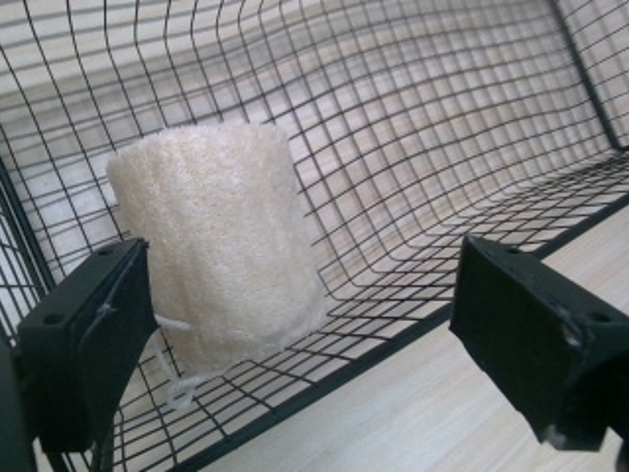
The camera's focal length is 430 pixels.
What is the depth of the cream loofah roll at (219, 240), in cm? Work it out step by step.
Actual size: about 7.6 cm
Endpoints: (187, 126), (253, 358)
Size in pixels = sqrt((253 - 187)^2 + (358 - 126)^2) = 241 px
Distance from the camera = focal length * actual size / size in pixels = 430 * 7.6 / 241 = 13.6 cm
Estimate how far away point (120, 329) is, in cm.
8.0
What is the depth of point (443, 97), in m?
0.252
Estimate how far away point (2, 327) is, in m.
0.093
